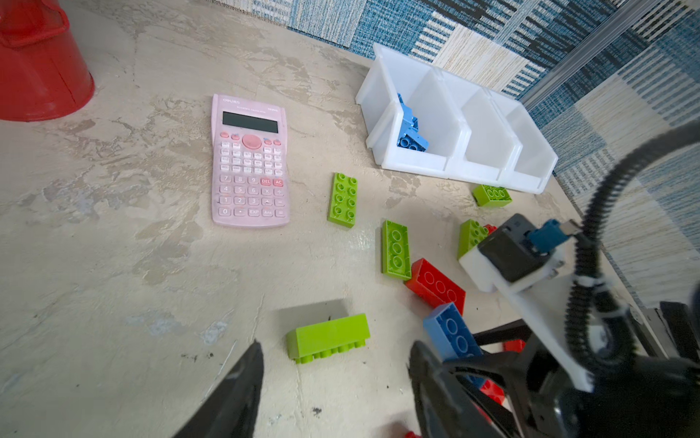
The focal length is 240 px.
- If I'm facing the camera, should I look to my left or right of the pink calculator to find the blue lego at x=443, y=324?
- left
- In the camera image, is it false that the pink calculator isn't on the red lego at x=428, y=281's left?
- yes
